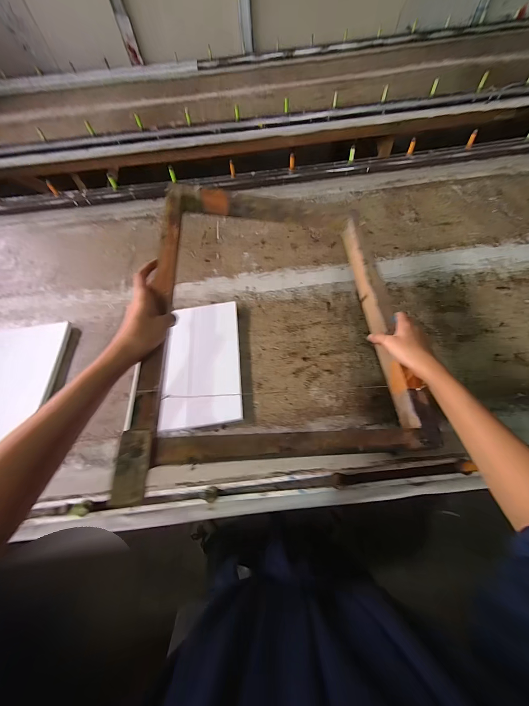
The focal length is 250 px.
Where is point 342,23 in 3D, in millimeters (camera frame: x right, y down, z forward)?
(427, -1806, 1394)

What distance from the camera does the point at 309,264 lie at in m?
0.66

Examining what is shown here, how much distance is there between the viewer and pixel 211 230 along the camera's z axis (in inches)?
29.12

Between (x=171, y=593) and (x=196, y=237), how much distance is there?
1203 mm

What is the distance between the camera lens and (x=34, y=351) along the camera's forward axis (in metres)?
0.58

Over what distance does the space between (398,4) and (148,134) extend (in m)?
1.82

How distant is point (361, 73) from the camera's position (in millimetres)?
1247

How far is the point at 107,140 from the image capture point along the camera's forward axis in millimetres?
1007

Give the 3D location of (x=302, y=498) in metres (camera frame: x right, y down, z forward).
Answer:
(0.056, 0.218, 0.380)

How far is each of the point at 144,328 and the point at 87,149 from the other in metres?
1.18

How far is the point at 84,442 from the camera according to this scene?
456 mm

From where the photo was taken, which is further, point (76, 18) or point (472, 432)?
point (76, 18)

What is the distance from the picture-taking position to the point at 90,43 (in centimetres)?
156.6

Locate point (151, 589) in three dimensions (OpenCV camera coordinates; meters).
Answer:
(-0.388, 0.810, 0.871)

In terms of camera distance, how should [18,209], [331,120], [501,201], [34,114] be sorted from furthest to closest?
1. [34,114]
2. [331,120]
3. [18,209]
4. [501,201]

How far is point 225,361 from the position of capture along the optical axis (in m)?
0.51

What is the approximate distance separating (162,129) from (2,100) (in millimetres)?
1075

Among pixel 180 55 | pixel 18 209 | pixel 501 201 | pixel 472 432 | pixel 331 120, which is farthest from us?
pixel 180 55

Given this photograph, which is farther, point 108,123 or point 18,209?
point 108,123

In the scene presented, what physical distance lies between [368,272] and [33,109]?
1872 mm

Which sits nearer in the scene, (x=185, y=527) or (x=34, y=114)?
(x=185, y=527)

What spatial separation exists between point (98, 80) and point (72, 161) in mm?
832

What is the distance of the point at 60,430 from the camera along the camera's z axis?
24.4cm
